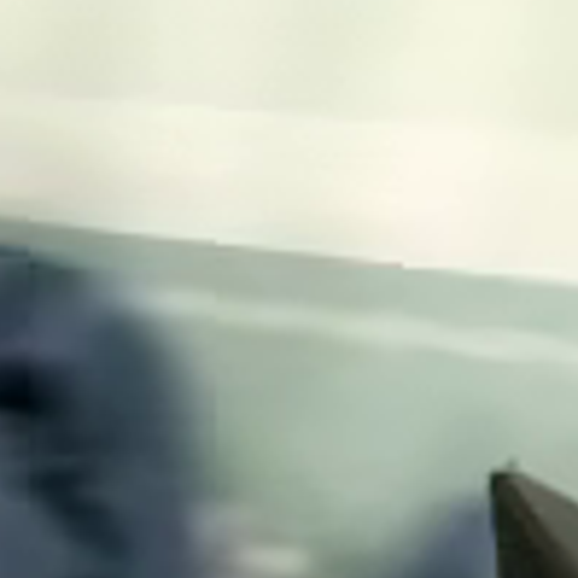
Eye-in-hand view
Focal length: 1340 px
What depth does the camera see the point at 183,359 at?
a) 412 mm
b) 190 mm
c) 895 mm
a
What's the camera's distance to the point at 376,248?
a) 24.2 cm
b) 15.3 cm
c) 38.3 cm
c
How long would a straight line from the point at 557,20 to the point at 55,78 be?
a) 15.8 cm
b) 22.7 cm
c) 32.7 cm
a
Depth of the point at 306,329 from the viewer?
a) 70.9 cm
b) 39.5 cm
b
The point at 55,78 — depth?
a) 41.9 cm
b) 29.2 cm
a
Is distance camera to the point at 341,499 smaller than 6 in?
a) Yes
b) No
b
